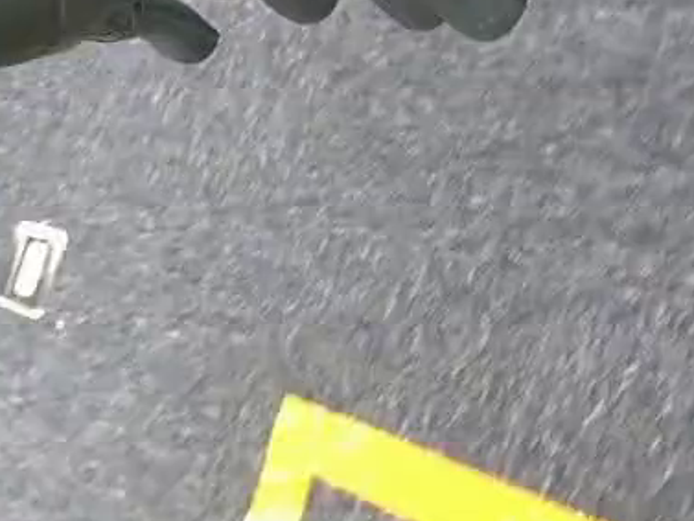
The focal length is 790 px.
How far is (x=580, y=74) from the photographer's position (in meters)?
0.656

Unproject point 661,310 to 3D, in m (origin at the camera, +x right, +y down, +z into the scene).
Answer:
(0.226, 0.036, 0.571)

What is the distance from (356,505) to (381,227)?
9.69 inches

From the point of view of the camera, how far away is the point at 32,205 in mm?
1045

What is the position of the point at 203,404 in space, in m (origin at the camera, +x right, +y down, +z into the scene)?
(-0.146, 0.146, 0.795)

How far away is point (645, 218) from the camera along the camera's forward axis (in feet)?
1.951

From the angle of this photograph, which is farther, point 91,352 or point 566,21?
point 91,352

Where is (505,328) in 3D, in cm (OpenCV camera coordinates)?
(12.6, 5.5, 63.3)

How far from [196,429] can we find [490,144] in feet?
1.315

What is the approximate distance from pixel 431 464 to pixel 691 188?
29.1 cm

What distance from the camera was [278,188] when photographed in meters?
0.807

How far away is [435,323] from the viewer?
67.1 centimetres

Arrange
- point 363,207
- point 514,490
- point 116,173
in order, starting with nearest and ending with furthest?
point 514,490 < point 363,207 < point 116,173

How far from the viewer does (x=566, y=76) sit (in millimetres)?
662

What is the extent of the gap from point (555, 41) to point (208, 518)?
541 millimetres

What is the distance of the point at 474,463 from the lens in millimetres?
619

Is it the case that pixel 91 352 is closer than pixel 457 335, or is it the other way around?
pixel 457 335

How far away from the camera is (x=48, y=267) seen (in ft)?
3.249

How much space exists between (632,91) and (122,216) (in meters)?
0.587

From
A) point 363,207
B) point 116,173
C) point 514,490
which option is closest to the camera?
point 514,490

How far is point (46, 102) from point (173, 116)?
0.867 ft

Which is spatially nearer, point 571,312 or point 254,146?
point 571,312

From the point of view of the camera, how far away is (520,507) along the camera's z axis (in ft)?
1.939
